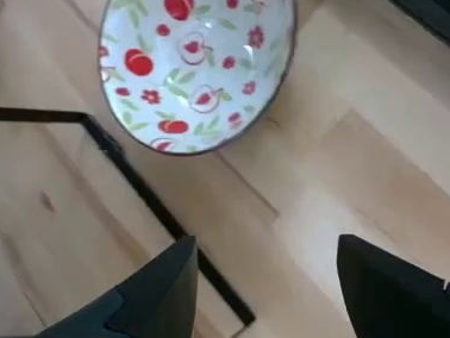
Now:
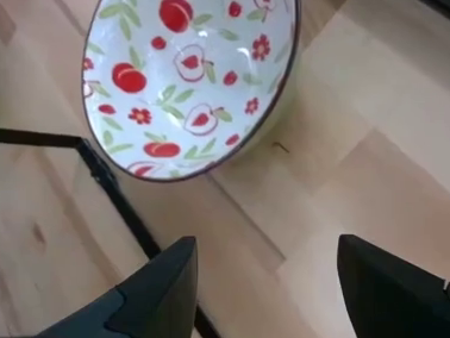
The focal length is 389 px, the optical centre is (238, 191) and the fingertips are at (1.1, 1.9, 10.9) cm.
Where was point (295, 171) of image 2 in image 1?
[286, 142]
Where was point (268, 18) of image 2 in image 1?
[262, 12]
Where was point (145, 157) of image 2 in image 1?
[160, 134]
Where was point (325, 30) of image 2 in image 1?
[310, 21]
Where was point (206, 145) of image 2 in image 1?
[211, 122]
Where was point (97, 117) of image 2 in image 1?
[115, 99]
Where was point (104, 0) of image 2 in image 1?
out of view
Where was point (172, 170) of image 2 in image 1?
[188, 146]
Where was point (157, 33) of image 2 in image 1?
[162, 21]
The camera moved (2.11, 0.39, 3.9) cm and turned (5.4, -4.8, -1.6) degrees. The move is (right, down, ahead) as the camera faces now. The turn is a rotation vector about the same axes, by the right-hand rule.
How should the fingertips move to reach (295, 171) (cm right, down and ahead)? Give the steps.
Same point in image 1: (286, 142)
Lens distortion: small
Corrected for the turn = (286, 142) rotated by (-5.4, 4.8, 1.6) degrees = (320, 180)
Shift in x = 320 − 295 = 25 px
Pixels from centre = 320 − 238 = 82 px
Depth = (focal length × move right − pixels from centre × move ahead) / shift = (389 × 2.11 − 82 × 3.9) / 25 = (820.79 − 319.8) / 25 = 500.99 / 25 = 20.0 cm
Right of the camera = (x − centre x) × depth / focal length = (295 − 238) × 20.0 / 389 = 2.9 cm
Down from the camera = (y − centre y) × depth / focal length = (171 − 191) × 20.0 / 389 = -1.0 cm
From the fingertips = (right, down, depth) − fingertips = (2.9, -1.0, 20.0) − (1.1, 1.9, 10.9) = (1.8, -2.9, 9.1) cm
Between the fingers? no
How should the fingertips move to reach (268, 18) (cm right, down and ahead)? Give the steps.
Same point in image 1: (262, 12)
Lens distortion: small
Corrected for the turn = (262, 12) rotated by (-5.4, 4.8, 1.6) degrees = (298, 54)
Shift in y = 54 − 18 = 36 px
Pixels from centre = 54 − 191 = -137 px
Depth = (focal length × move down − pixels from centre × move ahead) / shift = (389 × 0.39 − (-137) × 3.9) / 36 = (151.71 − (-534.3)) / 36 = 686.01 / 36 = 19.1 cm
Right of the camera = (x − centre x) × depth / focal length = (268 − 238) × 19.1 / 389 = 1.5 cm
Down from the camera = (y − centre y) × depth / focal length = (18 − 191) × 19.1 / 389 = -8.5 cm
From the fingertips = (right, down, depth) − fingertips = (1.5, -8.5, 19.1) − (1.1, 1.9, 10.9) = (0.4, -10.4, 8.2) cm
Between the fingers? no
